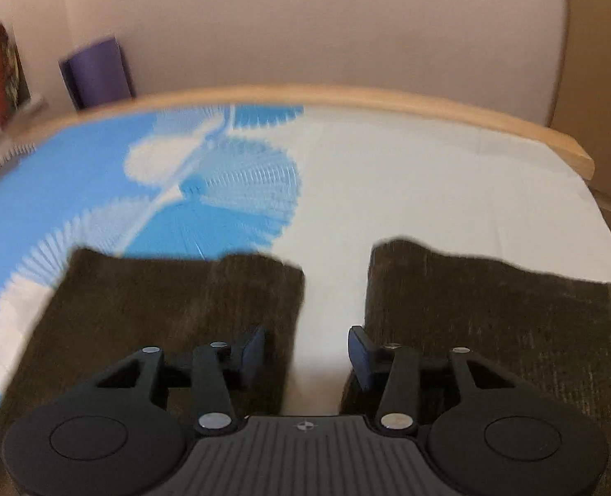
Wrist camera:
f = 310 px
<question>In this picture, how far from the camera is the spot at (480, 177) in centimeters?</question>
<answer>Around 34.6 cm.</answer>
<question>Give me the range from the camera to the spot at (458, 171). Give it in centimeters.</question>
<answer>Around 35.5 cm.</answer>
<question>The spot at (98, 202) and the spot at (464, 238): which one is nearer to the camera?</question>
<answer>The spot at (464, 238).</answer>
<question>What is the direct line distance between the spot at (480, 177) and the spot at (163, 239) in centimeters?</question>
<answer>Around 38.7 cm.</answer>
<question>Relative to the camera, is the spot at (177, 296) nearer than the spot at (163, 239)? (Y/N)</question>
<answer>Y.</answer>
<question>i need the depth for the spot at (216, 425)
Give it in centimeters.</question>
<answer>Around 5.4 cm.</answer>
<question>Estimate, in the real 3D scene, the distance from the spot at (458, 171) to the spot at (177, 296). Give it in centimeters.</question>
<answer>Around 35.2 cm.</answer>
